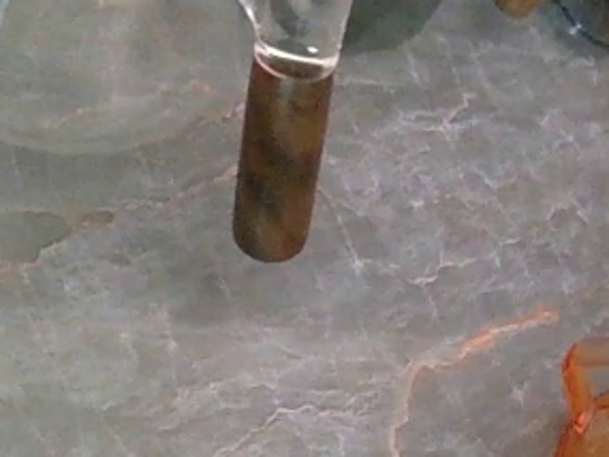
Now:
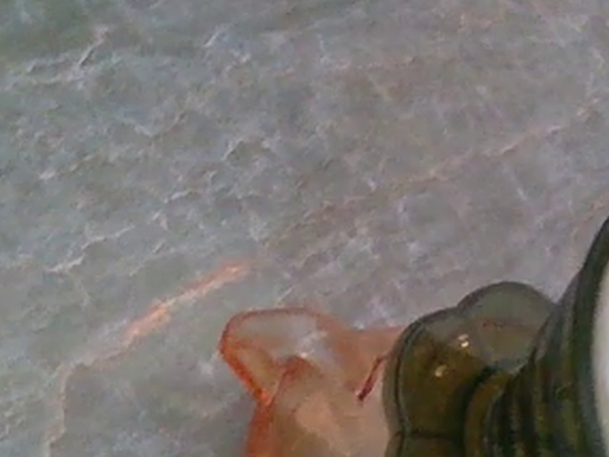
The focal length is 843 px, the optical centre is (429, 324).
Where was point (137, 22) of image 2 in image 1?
[493, 95]
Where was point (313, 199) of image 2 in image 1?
out of view
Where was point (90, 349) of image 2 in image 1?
[433, 355]
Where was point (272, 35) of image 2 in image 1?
[591, 124]
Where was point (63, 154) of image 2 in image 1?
[430, 189]
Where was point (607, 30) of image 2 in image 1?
out of view
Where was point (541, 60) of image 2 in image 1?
out of view
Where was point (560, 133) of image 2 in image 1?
out of view
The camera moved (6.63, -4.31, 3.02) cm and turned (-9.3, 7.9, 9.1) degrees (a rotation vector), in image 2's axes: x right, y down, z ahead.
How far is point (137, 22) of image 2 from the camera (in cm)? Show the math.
Same point in image 1: (493, 95)
Lens distortion: small
With the camera's turn undone = (493, 95) rotated by (9.3, -7.9, -9.1) degrees = (326, -59)
Parallax in x = 326 − 137 = 189 px
Pixels from centre = 326 − 429 = -103 px
Depth = (focal length × move right − pixels from centre × move ahead) ÷ parallax = (843 × 6.63 − (-103) × 3.02) ÷ 189 = (5589.09 − (-311.06)) ÷ 189 = 5900.15 ÷ 189 = 31.2 cm
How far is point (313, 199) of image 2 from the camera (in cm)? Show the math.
Same point in image 1: out of view, so can't triangulate
Estimated depth ≈ 33.7 cm
